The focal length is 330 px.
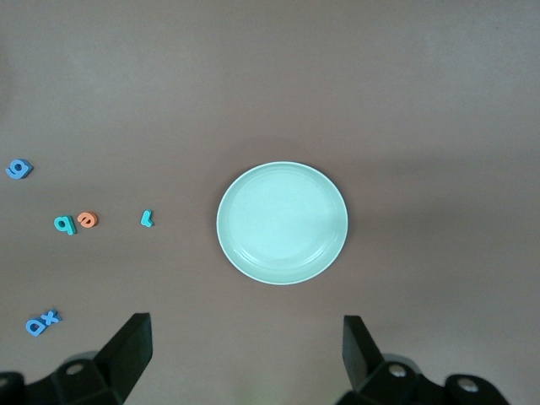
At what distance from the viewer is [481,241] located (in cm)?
52.7

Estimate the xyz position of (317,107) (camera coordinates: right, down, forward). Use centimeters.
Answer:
(6.6, -13.8, 46.9)

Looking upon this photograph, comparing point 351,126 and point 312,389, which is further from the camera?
point 312,389

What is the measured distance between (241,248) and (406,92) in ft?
1.11

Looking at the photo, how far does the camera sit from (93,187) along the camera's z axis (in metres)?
0.50

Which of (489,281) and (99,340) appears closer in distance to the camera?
(489,281)

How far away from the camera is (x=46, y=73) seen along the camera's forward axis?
1.498ft

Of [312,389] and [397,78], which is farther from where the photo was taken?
[312,389]

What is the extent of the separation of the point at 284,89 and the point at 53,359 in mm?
630

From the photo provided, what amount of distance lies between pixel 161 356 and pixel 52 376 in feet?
1.83

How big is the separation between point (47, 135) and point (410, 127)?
21.14 inches

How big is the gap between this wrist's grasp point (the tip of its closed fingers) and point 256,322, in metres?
0.43

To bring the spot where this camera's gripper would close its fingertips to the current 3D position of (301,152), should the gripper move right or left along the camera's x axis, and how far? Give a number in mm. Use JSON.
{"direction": "right", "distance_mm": 55}

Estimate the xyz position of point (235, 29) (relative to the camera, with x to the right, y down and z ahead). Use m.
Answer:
(-0.049, -0.236, 0.441)

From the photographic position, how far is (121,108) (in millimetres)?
470

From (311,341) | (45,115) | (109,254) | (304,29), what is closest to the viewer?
(304,29)

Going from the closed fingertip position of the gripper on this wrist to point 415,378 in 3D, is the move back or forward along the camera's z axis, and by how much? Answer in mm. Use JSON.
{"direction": "back", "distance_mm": 63}

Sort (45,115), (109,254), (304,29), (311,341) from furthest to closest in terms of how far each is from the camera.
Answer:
(311,341) → (109,254) → (45,115) → (304,29)

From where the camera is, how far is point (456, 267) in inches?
21.28

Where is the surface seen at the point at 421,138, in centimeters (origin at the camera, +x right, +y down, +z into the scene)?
(22.1, -9.6, 48.1)

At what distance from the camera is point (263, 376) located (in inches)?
23.85

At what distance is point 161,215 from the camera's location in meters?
0.52

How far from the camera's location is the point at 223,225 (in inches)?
19.69

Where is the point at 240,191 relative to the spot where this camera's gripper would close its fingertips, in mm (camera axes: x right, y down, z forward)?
(-38, -79, 331)

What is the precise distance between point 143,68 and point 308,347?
0.53 metres

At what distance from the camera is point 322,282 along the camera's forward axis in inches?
21.63

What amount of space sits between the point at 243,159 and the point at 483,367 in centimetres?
58.0
